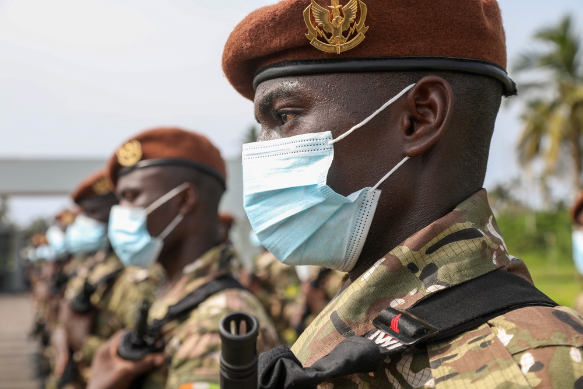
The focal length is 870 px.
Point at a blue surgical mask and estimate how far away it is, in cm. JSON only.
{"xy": [307, 199], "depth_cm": 74.4}
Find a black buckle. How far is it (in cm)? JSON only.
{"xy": [404, 326], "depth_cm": 65.4}
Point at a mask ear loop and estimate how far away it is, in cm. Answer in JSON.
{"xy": [372, 115], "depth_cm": 72.5}
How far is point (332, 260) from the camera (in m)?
0.755
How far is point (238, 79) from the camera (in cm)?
82.2
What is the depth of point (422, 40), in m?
0.719
